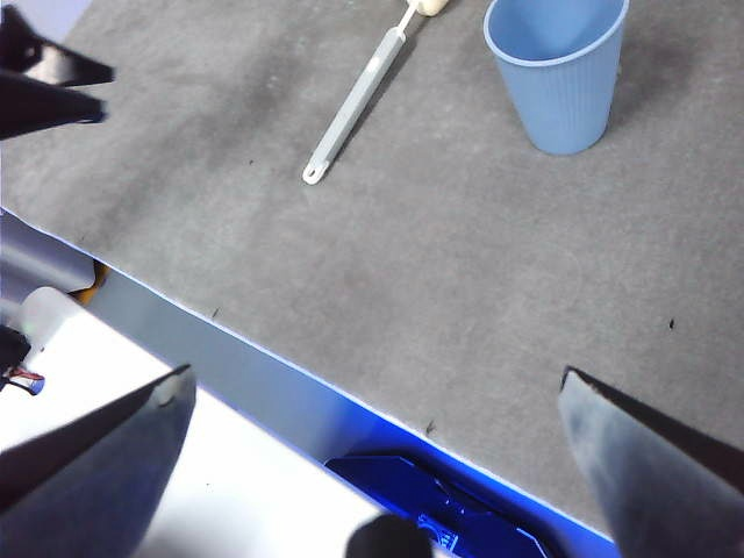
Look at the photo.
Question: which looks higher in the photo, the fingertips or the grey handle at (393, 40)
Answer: The grey handle at (393, 40).

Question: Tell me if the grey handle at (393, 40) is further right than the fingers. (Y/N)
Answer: Y.

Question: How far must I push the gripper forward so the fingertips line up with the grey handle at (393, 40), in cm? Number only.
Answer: 40.7

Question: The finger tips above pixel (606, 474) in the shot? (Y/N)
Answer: Y.

